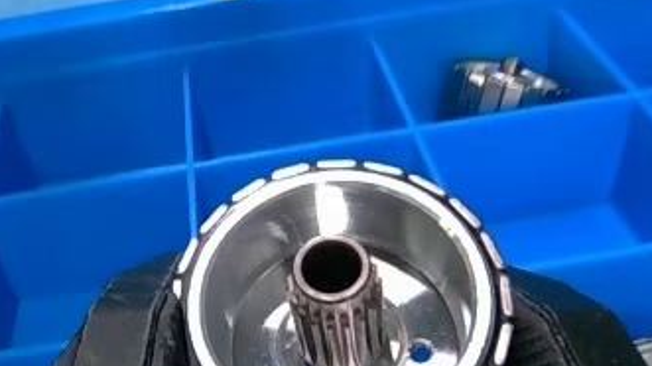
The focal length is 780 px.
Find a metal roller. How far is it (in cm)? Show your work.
Location: (341, 335)
Edges: (191, 359), (509, 315)
Size in pixels = √((509 − 191)² + (359 − 315)²) = 321 px
Actual size ≈ 3.4 cm
Depth = focal length × actual size / size in pixels = 780 × 3.4 / 321 = 8.3 cm
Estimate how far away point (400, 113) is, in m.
0.188
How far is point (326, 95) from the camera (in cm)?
21.7
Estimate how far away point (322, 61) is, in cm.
21.3
